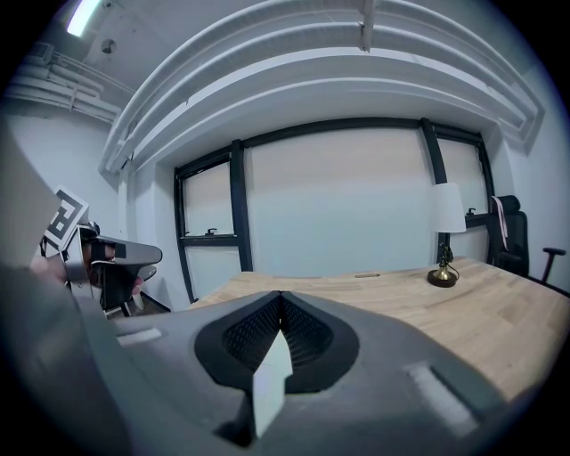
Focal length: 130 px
- Is the surface at (245, 190) less than 550 mm away from where the picture was taken? Reply YES or NO.
- NO
- delta depth the surface at (228, 272) vs the surface at (271, 144)?
- Estimated 169 mm.
- From the camera, how far is the surface at (264, 195)?
- The depth is 1048 mm.
- Determine the distance from the surface at (191, 243) to the surface at (264, 195).
- About 965 mm.
- The surface at (327, 118): less than 300 mm from camera? Reply YES or NO.
- NO
- What's the camera depth reading for the surface at (224, 227)?
- 1165 mm, roughly.
